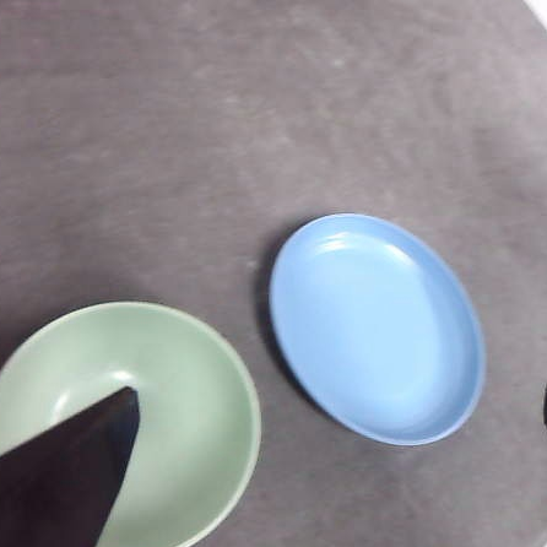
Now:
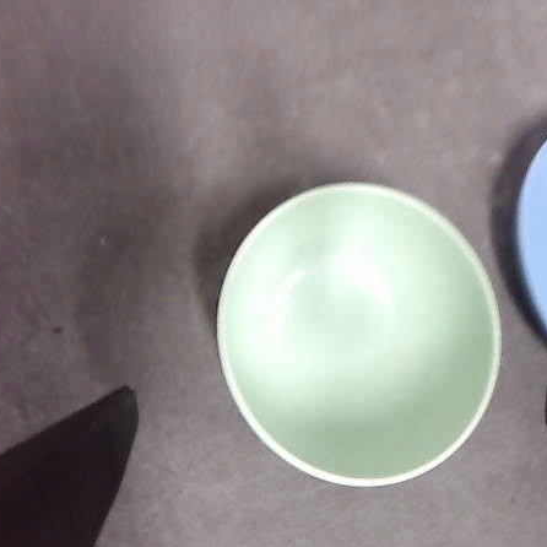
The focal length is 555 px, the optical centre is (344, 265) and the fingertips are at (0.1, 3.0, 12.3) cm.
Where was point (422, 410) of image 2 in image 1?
[203, 488]
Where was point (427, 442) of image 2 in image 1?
[206, 513]
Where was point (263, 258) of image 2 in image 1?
[29, 379]
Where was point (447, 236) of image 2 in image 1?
[207, 336]
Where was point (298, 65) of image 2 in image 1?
[55, 213]
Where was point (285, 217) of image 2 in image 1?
[46, 341]
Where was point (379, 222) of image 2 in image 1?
[143, 332]
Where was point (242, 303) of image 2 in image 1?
[9, 426]
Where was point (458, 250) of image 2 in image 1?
[218, 348]
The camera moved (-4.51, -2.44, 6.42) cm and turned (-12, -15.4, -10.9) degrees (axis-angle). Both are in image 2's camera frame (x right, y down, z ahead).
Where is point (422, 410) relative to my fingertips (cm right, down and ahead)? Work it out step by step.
In image 1: (203, 488)
Lens distortion: small
With the camera's turn undone = (203, 488) rotated by (12, 15.4, 10.9) degrees = (333, 342)
Disparity in x = 333 - 422 = -89 px
Pixels from centre = 333 - 344 = -11 px
Depth = (focal length * move right - pixels from centre * move ahead) / disparity = (555 * (-4.51) - (-11) * 6.42) / (-89) = (-2503.05 - (-70.62)) / (-89) = -2432.43 / (-89) = 27.3 cm
Right of the camera = (x - centre x) * depth / focal length = (422 - 344) * 27.3 / 555 = 3.8 cm
Down from the camera = (y - centre y) * depth / focal length = (410 - 265) * 27.3 / 555 = 7.1 cm
Offset = (right, down, depth) - fingertips = (3.8, 7.1, 27.3) - (0.1, 3.0, 12.3) = (3.7, 4.1, 15.0) cm
Is that point where the fingertips would close? no
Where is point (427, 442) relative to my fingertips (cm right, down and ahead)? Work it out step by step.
In image 1: (206, 513)
Lens distortion: small
With the camera's turn undone = (206, 513) rotated by (12, 15.4, 10.9) degrees = (332, 364)
Disparity in x = 332 - 427 = -95 px
Pixels from centre = 332 - 344 = -12 px
Depth = (focal length * move right - pixels from centre * move ahead) / disparity = (555 * (-4.51) - (-12) * 6.42) / (-95) = (-2503.05 - (-77.04)) / (-95) = -2426.01 / (-95) = 25.5 cm
Right of the camera = (x - centre x) * depth / focal length = (427 - 344) * 25.5 / 555 = 3.8 cm
Down from the camera = (y - centre y) * depth / focal length = (442 - 265) * 25.5 / 555 = 8.1 cm
Offset = (right, down, depth) - fingertips = (3.8, 8.1, 25.5) - (0.1, 3.0, 12.3) = (3.7, 5.1, 13.2) cm
Is that point where the fingertips would close? no
